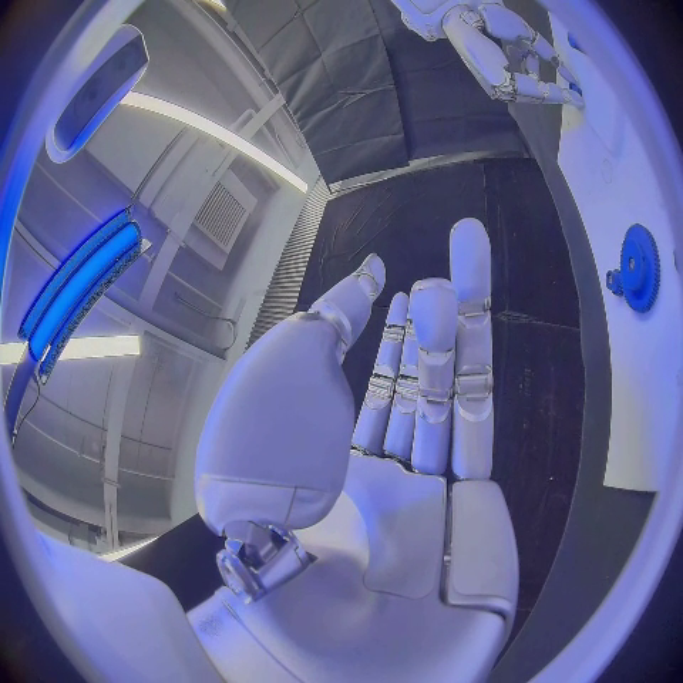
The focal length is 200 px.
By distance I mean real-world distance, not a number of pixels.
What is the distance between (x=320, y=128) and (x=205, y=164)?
1147 mm

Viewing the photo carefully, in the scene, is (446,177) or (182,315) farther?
(182,315)

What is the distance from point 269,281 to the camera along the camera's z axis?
1580 mm

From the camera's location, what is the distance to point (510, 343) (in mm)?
599

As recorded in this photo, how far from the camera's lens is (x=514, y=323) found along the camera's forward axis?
1.959 feet

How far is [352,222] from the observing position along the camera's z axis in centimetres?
112.9

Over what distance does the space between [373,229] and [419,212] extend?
264 millimetres

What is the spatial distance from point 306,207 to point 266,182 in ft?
2.632

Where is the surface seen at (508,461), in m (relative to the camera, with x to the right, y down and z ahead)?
(0.595, 0.347, 0.507)

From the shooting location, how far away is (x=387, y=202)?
3.276ft

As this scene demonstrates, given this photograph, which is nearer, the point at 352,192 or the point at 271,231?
the point at 352,192

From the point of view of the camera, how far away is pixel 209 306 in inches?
65.04

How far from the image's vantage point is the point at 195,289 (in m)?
1.495

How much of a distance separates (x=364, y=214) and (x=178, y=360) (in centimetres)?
180.3

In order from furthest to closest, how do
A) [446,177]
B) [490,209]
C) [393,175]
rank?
[393,175]
[446,177]
[490,209]

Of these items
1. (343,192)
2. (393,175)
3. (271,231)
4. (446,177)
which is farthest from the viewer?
(271,231)

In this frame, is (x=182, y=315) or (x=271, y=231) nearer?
(x=182, y=315)

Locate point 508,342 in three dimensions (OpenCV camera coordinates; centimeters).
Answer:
(64.1, -0.2, 60.3)

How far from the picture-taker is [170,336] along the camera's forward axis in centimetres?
117.8

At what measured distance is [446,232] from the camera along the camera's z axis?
0.757 m

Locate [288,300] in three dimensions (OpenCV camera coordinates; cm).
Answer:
(-40.1, -23.7, 131.6)

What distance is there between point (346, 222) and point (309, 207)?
22.31 inches

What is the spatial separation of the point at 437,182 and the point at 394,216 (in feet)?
0.936
